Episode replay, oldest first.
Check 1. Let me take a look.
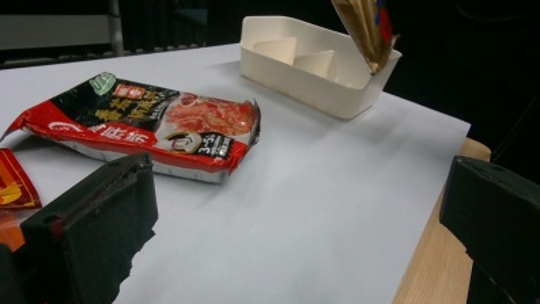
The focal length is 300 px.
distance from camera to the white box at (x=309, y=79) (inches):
16.7
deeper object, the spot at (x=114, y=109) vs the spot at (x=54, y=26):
spot at (x=54, y=26)
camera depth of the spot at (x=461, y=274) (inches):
10.1
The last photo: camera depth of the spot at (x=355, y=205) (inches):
11.0
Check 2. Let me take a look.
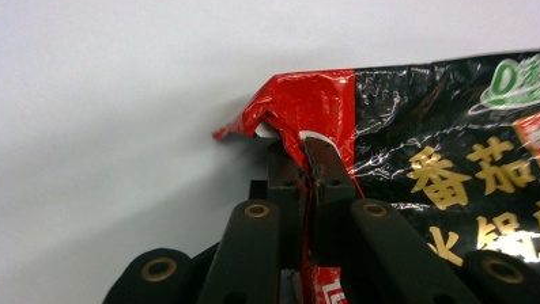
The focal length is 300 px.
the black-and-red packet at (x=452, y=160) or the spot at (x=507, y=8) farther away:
spot at (x=507, y=8)
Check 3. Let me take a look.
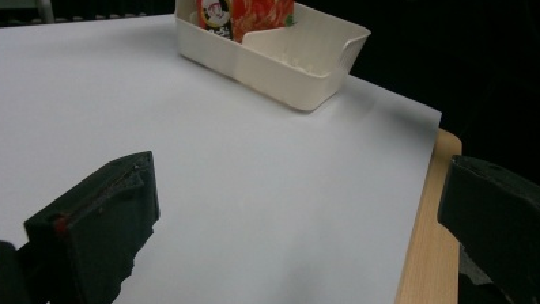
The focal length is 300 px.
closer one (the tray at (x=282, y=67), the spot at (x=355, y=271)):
spot at (x=355, y=271)
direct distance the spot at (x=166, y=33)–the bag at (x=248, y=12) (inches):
6.6
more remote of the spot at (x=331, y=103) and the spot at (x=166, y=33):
spot at (x=166, y=33)
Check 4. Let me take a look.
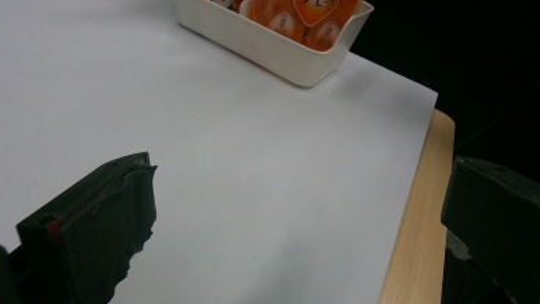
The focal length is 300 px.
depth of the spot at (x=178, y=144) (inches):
9.2
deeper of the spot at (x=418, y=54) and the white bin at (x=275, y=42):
spot at (x=418, y=54)
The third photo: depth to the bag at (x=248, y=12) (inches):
14.8
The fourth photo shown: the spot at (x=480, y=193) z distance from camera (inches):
2.9
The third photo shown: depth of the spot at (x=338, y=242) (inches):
8.4
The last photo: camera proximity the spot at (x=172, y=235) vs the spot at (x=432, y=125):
spot at (x=172, y=235)
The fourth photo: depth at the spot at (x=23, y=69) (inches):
9.8
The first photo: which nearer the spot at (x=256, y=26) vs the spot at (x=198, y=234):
spot at (x=198, y=234)
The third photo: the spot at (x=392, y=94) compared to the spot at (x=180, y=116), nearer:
spot at (x=180, y=116)
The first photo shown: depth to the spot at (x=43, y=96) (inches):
13.5
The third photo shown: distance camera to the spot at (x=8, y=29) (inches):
14.1
